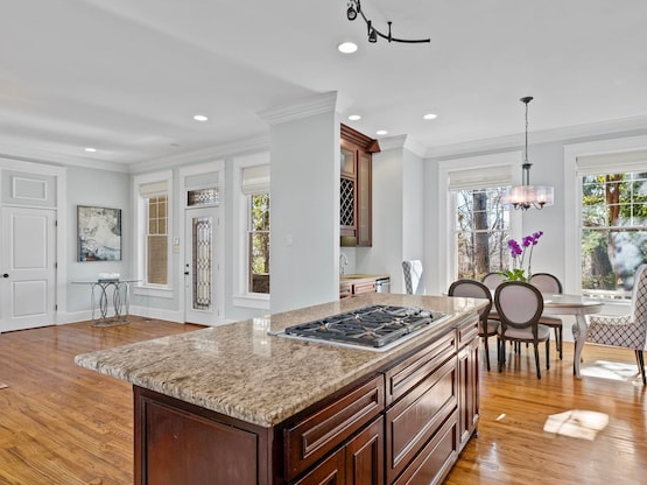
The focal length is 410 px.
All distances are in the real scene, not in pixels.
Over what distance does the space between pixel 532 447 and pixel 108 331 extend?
5793 mm

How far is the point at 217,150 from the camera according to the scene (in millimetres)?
6386

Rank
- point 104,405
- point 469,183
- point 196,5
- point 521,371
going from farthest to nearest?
1. point 469,183
2. point 521,371
3. point 104,405
4. point 196,5

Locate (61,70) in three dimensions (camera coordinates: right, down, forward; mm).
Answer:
(-2243, -1474, 3594)

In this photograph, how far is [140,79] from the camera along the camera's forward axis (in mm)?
3780

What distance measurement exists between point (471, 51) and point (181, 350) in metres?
2.99

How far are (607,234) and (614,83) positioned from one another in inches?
82.8

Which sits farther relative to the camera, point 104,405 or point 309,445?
point 104,405

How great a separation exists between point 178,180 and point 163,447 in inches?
244

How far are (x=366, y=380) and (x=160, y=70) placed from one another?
3303 mm

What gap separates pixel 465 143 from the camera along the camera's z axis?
5.86m

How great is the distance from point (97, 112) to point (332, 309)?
387 cm

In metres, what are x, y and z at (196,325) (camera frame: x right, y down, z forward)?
(-2.02, 1.33, 6.60)

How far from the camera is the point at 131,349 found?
62.3 inches

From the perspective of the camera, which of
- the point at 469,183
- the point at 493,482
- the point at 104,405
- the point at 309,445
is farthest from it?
the point at 469,183

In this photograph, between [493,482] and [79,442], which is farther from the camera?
[79,442]

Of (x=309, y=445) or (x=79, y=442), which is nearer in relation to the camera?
(x=309, y=445)

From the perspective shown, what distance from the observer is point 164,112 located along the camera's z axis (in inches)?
185

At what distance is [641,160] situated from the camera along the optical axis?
4710 mm

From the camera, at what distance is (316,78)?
145 inches

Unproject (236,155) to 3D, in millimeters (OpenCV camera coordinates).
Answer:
(-1307, -1306, 6206)

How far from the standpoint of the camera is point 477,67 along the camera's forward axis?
3416 millimetres

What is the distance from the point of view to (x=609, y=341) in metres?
3.77
